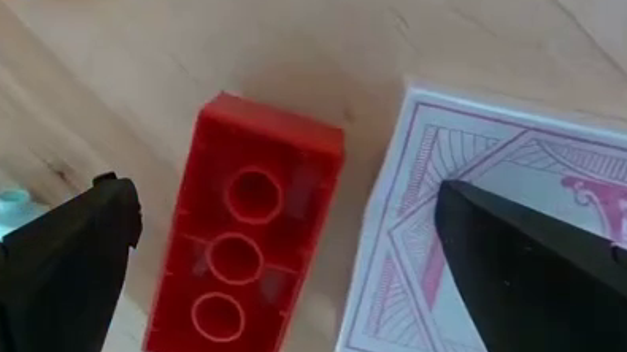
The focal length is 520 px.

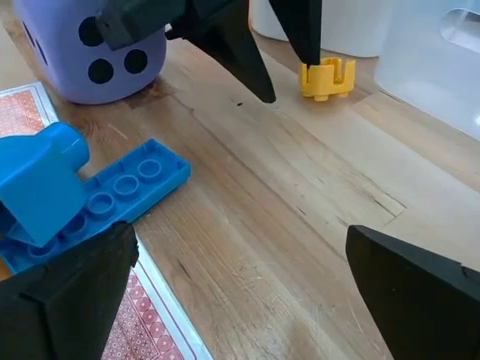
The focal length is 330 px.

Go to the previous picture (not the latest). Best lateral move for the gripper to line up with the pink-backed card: right.
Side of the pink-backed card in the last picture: left.
